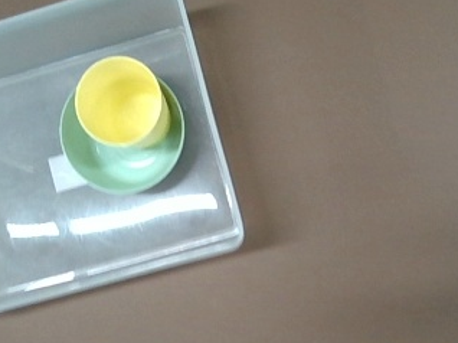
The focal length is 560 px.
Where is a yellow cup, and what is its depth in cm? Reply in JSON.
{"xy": [120, 105], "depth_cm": 51.5}
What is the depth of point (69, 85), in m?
0.57
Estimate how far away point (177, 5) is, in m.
0.51
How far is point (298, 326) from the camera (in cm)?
56.0
